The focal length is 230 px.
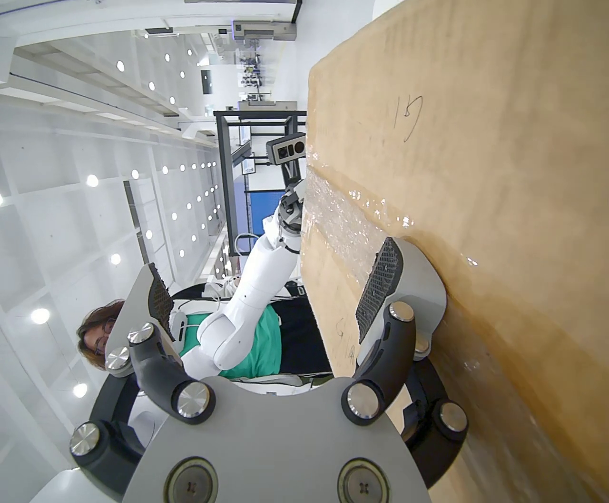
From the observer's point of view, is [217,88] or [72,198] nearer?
[72,198]

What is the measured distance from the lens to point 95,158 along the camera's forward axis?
3.43 metres

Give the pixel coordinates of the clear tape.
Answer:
(341, 223)

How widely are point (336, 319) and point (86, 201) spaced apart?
437.5 cm

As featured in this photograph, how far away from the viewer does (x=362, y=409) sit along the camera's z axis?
54 millimetres

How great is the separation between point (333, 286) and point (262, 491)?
157 millimetres

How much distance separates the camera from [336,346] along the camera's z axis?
0.19 metres

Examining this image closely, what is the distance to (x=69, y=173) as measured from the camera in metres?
2.97

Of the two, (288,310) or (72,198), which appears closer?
(288,310)

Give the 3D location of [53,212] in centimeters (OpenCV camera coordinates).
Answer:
(-301.1, -37.4, 272.1)

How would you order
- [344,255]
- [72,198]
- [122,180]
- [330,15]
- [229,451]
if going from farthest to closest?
[122,180]
[72,198]
[330,15]
[344,255]
[229,451]

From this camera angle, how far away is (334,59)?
0.15 metres

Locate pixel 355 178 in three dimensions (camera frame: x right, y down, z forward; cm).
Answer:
(3.8, -4.0, 14.0)

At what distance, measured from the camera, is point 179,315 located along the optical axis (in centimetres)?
79.7

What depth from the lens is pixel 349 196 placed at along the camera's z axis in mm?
152

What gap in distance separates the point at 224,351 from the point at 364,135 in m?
0.54

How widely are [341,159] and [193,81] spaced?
253.63 inches

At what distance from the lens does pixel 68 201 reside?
2946 mm
